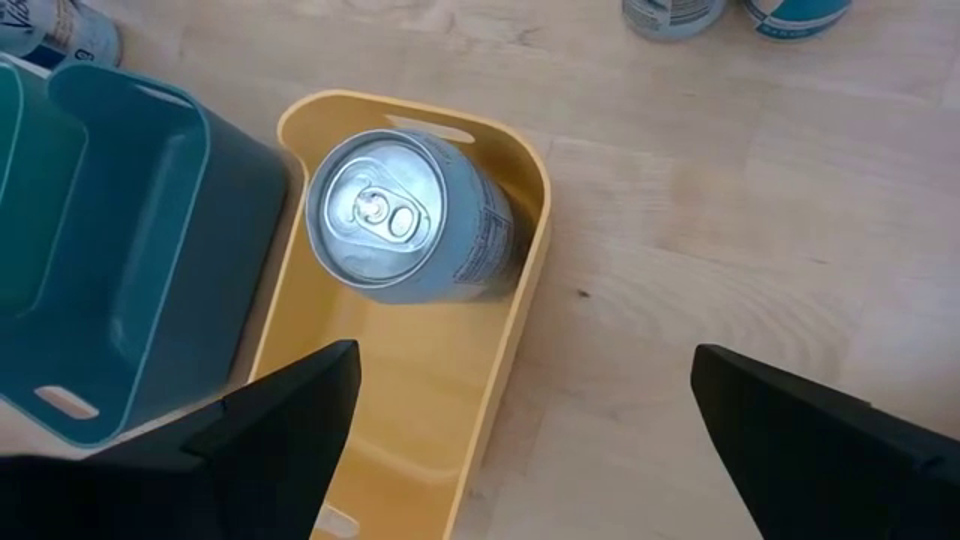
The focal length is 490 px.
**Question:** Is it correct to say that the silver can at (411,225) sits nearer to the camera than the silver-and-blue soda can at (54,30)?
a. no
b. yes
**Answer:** b

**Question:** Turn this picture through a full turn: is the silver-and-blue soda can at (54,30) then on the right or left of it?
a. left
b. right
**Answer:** a

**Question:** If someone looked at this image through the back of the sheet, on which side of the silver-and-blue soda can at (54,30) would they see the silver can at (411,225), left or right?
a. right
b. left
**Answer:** b

